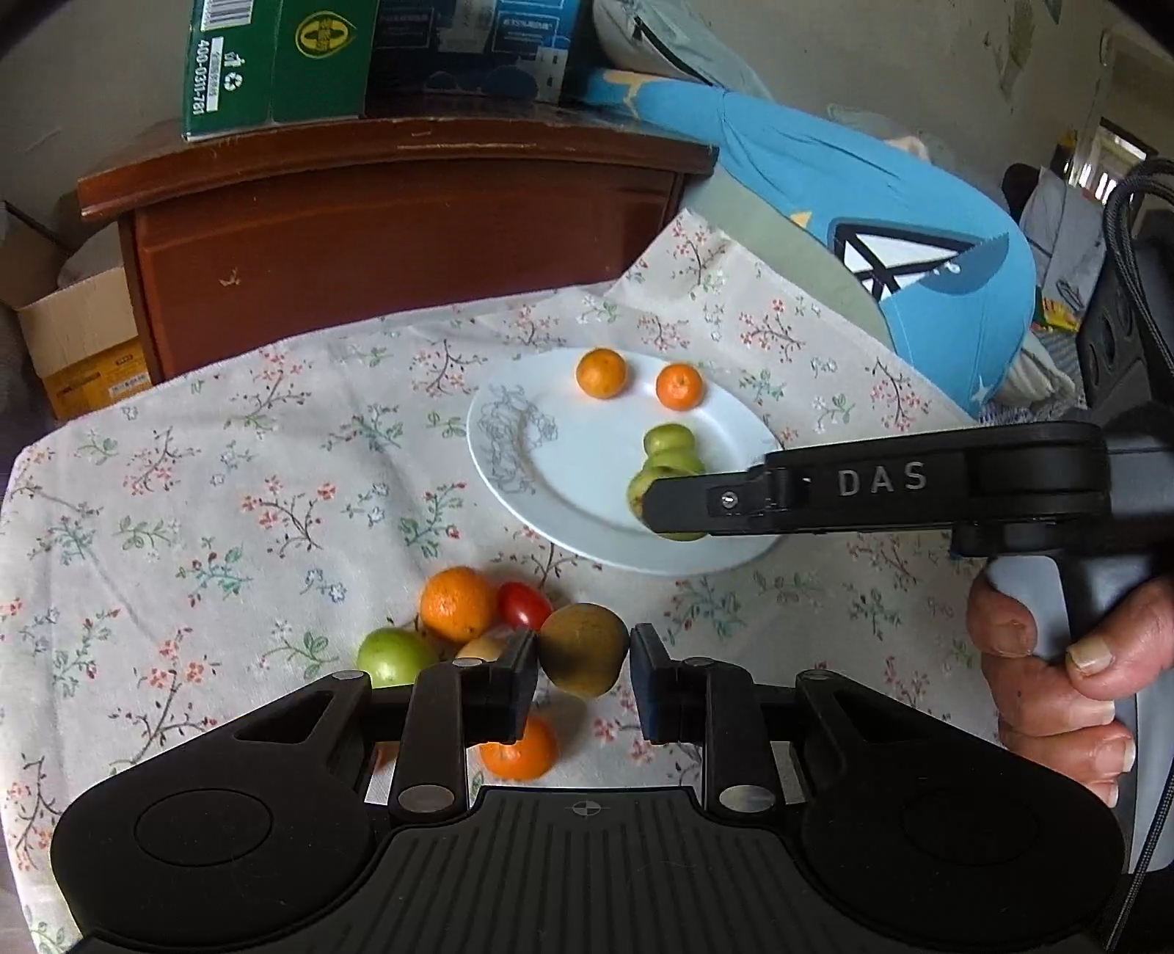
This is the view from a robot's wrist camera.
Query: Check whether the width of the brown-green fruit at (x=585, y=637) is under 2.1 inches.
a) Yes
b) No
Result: a
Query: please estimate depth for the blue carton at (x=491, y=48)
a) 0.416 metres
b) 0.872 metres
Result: a
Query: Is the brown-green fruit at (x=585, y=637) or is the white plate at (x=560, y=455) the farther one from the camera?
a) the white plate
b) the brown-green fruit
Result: a
